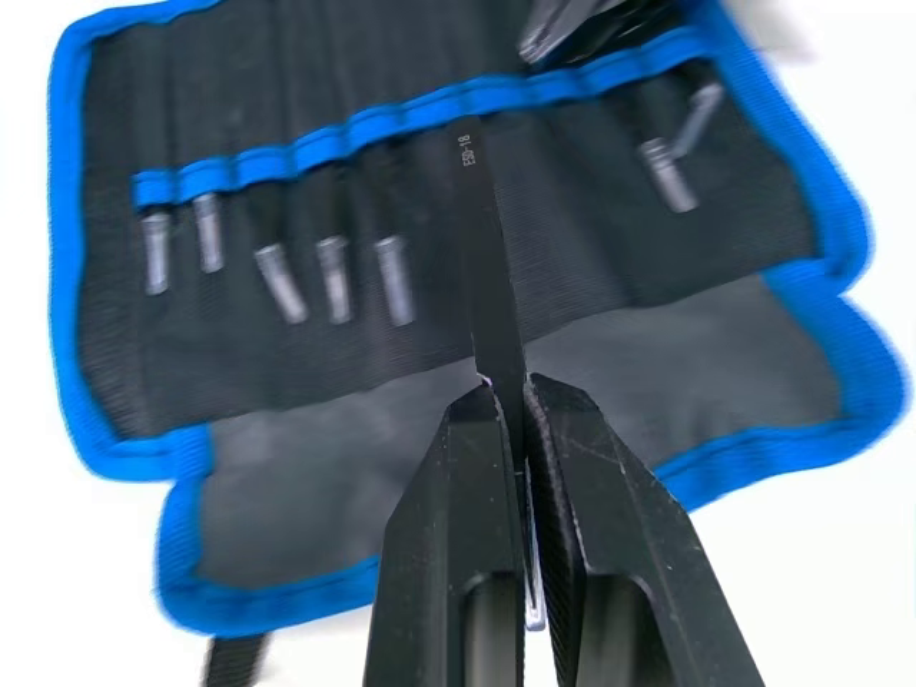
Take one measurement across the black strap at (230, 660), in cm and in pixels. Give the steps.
Actual span ≈ 1.2 cm
Edges: (208, 660), (259, 660)
Span in pixels = 259 - 208 = 51 px
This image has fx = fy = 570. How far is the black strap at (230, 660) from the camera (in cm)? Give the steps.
Distance from the camera = focal length × actual span / span in pixels = 570 × 1.2 / 51 = 13.4 cm
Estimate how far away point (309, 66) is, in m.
0.175
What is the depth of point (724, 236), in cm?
14.7
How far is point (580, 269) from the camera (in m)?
0.148
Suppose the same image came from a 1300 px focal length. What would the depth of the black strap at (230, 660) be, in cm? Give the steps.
Distance from the camera = focal length × actual span / span in pixels = 1300 × 1.2 / 51 = 30.6 cm
